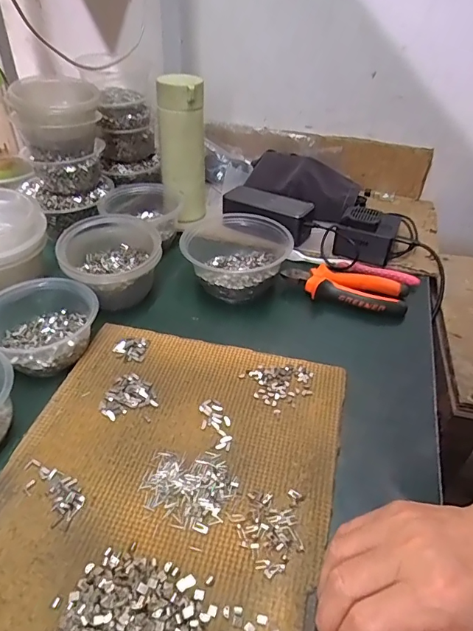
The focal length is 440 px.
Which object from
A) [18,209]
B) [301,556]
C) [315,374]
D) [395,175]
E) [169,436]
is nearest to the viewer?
[301,556]

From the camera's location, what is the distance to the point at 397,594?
0.228 m

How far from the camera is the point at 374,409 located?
42.3 centimetres

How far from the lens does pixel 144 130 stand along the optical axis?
67.0 centimetres

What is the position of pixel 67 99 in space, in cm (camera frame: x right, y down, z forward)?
(-22.8, -29.2, 59.4)

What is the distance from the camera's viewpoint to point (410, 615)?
0.222 m

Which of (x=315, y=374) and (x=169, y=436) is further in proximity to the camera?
(x=315, y=374)

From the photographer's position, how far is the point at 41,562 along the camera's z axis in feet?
1.019

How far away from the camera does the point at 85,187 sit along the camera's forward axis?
61.6cm

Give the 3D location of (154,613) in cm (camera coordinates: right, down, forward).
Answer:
(-5.1, 18.7, 27.6)

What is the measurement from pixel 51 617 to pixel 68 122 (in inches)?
20.82

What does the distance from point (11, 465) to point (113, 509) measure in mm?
99

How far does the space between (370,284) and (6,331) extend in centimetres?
42.2

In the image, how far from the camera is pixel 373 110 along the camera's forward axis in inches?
27.93

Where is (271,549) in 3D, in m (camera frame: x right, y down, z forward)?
(0.025, 0.166, 0.313)

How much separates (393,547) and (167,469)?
0.185 metres

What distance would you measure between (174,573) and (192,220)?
0.500 meters

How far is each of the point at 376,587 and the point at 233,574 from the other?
0.108m

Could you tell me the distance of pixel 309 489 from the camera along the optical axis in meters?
0.350

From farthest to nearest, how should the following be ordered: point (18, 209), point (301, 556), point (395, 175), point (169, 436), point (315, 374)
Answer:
1. point (395, 175)
2. point (18, 209)
3. point (315, 374)
4. point (169, 436)
5. point (301, 556)

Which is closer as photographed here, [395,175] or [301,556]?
[301,556]

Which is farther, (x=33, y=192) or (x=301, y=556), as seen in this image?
(x=33, y=192)

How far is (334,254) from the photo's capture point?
0.612 meters
